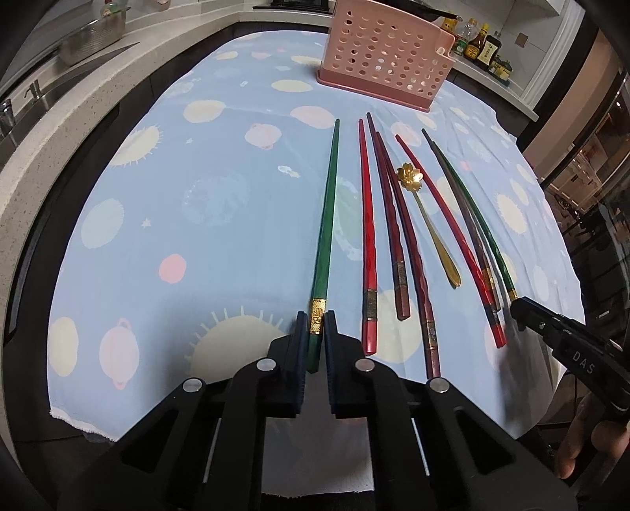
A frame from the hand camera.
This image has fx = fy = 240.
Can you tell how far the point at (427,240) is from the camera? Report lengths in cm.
About 18.0 cm from the camera.
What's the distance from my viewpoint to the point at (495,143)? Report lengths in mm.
The camera is 334 mm from the point at (495,143).
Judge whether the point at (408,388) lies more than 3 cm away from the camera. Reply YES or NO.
YES
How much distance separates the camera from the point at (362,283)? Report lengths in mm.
Roughly 153 mm from the viewpoint.
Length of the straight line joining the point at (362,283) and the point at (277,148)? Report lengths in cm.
approx 13.7 cm
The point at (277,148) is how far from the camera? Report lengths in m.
0.197 m from the camera.
